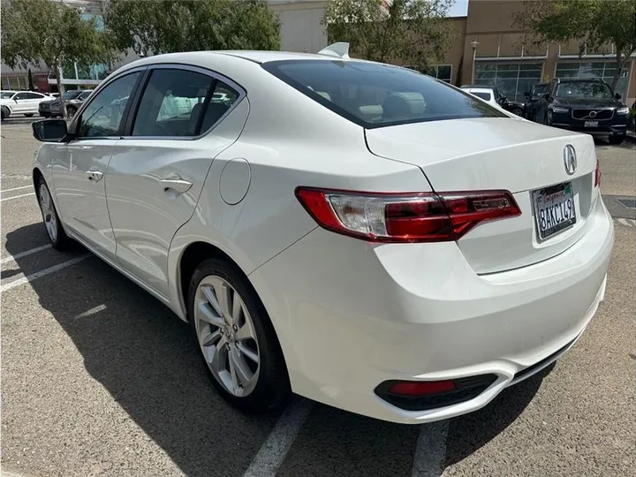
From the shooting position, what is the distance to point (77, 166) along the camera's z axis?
367 centimetres

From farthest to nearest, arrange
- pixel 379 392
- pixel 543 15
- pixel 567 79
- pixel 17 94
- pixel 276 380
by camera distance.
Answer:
pixel 17 94 > pixel 543 15 > pixel 567 79 > pixel 276 380 > pixel 379 392

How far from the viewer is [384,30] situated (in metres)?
25.9

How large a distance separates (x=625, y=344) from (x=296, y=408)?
2.11m

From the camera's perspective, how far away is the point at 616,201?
6.96m

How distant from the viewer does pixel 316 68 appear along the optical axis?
104 inches

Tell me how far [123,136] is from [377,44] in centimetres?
2534

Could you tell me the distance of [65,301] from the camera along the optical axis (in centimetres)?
370

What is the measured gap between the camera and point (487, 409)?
245cm

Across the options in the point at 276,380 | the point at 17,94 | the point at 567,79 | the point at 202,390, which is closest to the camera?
the point at 276,380

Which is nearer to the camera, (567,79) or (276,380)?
(276,380)

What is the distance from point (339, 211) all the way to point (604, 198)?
6824 mm

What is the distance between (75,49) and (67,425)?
2958cm

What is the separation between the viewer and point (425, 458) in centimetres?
216

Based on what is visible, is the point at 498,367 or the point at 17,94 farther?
the point at 17,94

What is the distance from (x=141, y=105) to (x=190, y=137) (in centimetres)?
75

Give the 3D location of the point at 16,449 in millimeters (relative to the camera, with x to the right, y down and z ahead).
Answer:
(-1364, 953, 2240)

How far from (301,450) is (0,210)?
6039mm

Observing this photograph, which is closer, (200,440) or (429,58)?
(200,440)

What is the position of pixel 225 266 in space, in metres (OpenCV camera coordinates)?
(-0.41, 0.12, 2.21)

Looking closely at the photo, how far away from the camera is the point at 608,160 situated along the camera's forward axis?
36.6 ft

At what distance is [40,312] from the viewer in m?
3.54

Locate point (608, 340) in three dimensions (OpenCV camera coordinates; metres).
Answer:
(1.83, 0.64, 3.12)
